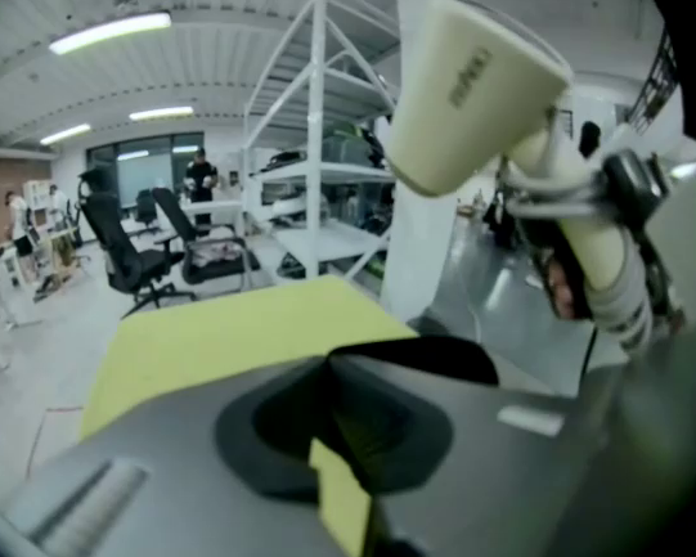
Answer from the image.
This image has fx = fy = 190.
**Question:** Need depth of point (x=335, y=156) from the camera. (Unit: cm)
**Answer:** Somewhere near 86.0 cm.

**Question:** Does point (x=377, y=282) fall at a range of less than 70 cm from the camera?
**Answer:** no

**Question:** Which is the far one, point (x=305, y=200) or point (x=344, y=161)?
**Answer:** Point (x=305, y=200) is further away.

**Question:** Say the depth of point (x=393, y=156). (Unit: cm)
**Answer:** Somewhere near 11.7 cm.

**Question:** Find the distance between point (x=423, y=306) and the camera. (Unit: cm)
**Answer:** Looks like 115.2 cm.

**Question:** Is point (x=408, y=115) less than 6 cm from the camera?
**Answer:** no

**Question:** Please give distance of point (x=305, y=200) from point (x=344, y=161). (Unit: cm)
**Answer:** Just about 51.5 cm.

